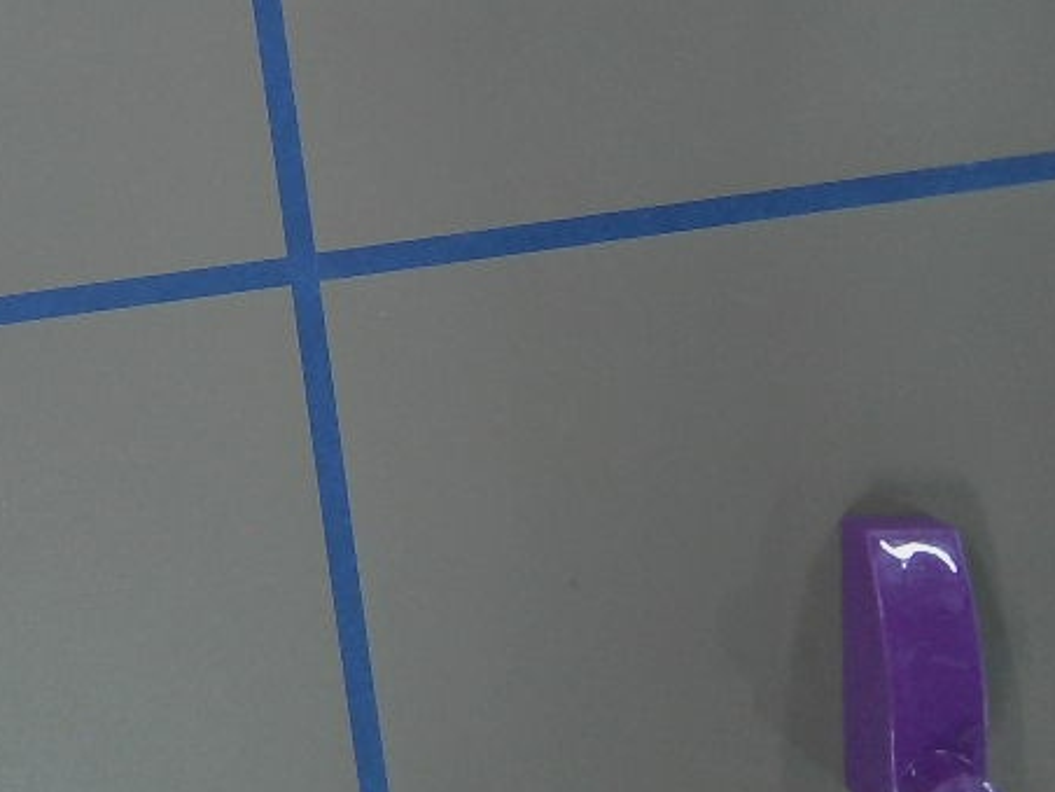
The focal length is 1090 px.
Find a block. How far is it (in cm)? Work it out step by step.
Location: (913, 678)
Edges: (844, 665), (984, 663)
Size in the image = √((984 − 844)² + (665 − 663)²) = 140 px
Actual size ≈ 4.4 cm
Distance = focal length × actual size / size in the image = 1090 × 4.4 / 140 = 34.3 cm
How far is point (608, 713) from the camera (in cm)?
38.3
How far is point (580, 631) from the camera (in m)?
0.383
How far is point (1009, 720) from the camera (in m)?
0.380
